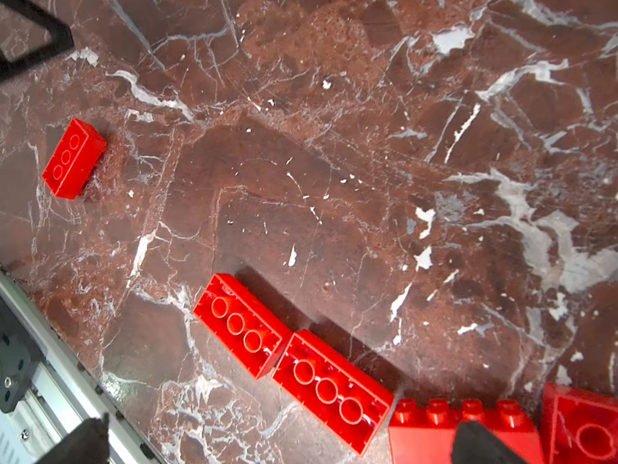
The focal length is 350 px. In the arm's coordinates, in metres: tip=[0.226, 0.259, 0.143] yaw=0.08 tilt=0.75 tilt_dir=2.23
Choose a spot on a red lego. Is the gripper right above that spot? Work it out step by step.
Red lego: at (81, 146)
Going straight down, the gripper lands at: (371, 353)
Gap right in the picture: about -0.244 m
Gap up in the picture: about 0.155 m
Picture right, in the arm's axes = (cos(yaw), sin(yaw)) = (cos(0.08), sin(0.08)) = (0.997, 0.080)
Picture up, in the arm's axes = (-sin(yaw), cos(yaw)) = (-0.080, 0.997)
Move = gap right * picture right + gap up * picture up = -0.244 * (0.997, 0.080) + 0.155 * (-0.080, 0.997) = (-0.256, 0.135) m
Goal = tip + move = (0.226, 0.259) + (-0.256, 0.135) = (-0.030, 0.394) m
Distance to move = sqrt((-0.256)^2 + 0.135^2) = 0.289 m
Lined up (within 0.02 m)? 0.289 >= 0.02, so no
